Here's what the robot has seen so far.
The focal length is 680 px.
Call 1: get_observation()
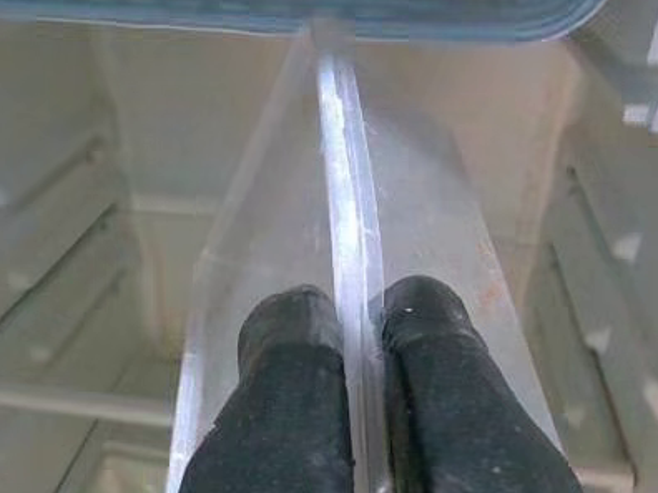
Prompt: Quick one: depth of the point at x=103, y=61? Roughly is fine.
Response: Roughly 20 in.

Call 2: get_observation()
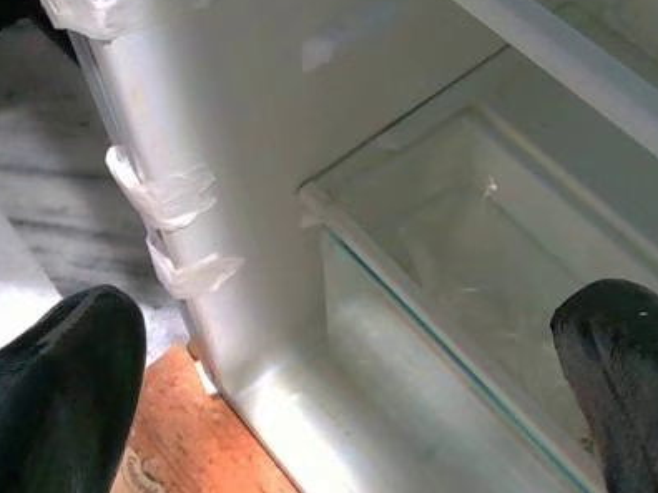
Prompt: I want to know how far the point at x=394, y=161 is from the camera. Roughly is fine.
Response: Roughly 15 in.

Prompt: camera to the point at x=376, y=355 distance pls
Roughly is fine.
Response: Roughly 17 in.

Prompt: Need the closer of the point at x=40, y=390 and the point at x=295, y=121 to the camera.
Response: The point at x=40, y=390.

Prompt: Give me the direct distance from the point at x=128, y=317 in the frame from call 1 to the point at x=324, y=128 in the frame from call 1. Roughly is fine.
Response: Roughly 19 in.

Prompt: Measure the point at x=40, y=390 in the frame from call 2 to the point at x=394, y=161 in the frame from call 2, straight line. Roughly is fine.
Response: Roughly 13 in.

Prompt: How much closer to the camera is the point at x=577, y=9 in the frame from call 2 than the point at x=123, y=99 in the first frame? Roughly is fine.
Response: 5 in.

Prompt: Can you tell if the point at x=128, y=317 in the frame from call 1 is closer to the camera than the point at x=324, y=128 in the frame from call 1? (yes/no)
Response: No.

